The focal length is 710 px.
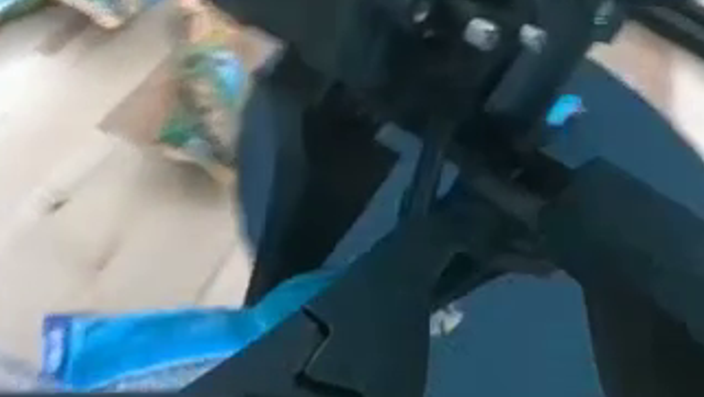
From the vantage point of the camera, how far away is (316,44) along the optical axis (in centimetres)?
15.5

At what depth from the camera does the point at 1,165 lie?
34.1cm

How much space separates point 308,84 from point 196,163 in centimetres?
17.1

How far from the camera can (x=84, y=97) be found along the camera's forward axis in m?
0.378

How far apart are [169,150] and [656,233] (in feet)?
0.878

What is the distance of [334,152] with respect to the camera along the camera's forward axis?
21.7 centimetres

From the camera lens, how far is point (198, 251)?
348mm

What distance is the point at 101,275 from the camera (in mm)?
327

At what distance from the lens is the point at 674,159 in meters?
0.526

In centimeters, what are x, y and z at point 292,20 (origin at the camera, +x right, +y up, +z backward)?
(-1.3, 3.9, -15.8)

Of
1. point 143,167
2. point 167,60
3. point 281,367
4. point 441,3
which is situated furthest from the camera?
point 167,60

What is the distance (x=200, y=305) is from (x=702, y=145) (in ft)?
1.398

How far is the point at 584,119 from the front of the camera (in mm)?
513

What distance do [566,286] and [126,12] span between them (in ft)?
0.954

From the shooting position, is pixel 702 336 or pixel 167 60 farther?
pixel 167 60

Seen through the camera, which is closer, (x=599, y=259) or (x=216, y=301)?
(x=599, y=259)

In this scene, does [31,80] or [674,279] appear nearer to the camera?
[674,279]

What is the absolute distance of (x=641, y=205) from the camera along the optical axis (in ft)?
0.517

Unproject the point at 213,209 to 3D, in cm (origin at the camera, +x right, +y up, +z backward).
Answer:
(-6.6, -0.4, -36.4)

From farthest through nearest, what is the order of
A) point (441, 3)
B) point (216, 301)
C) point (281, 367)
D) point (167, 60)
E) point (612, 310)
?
point (167, 60) > point (216, 301) > point (441, 3) > point (612, 310) > point (281, 367)

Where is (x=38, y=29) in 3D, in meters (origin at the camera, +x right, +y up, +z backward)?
(-0.165, 0.090, -0.394)

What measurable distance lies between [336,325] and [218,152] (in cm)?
31.2

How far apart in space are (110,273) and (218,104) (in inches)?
4.13
